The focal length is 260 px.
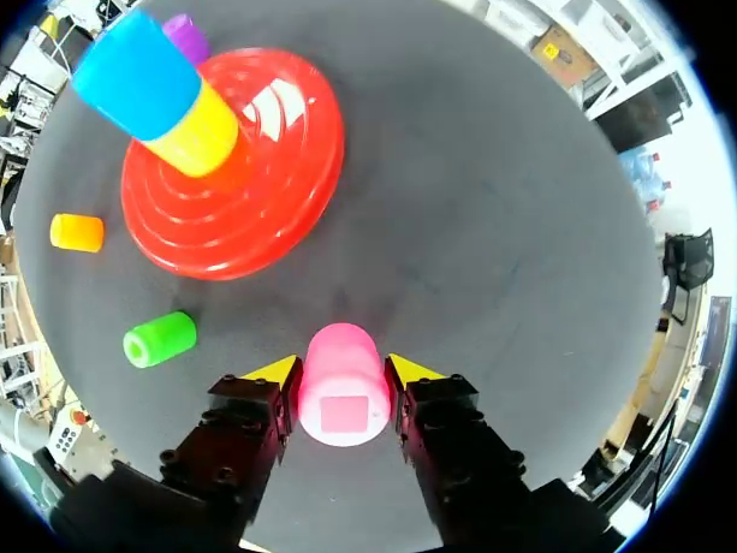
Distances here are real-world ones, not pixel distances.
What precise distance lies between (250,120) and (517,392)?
271mm

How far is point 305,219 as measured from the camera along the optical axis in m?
0.133

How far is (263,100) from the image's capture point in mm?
118

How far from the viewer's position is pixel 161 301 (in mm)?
141

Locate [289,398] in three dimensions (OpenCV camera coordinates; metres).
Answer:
(-0.028, 0.045, 0.082)

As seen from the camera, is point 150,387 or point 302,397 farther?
point 150,387

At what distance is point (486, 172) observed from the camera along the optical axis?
0.155 meters

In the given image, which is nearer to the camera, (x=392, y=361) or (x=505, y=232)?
(x=392, y=361)

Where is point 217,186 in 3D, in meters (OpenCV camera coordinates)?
(-0.086, -0.051, 0.120)

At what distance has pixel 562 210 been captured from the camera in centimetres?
16.1

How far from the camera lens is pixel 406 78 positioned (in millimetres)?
147

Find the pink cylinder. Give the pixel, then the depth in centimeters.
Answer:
[344,397], 8.5 centimeters

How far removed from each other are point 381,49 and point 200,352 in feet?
0.890

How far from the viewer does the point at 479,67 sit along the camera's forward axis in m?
0.150

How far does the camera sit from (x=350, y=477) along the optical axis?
0.513 feet

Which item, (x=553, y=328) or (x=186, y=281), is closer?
(x=186, y=281)

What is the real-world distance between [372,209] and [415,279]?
50 mm

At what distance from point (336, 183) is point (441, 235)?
0.073 m
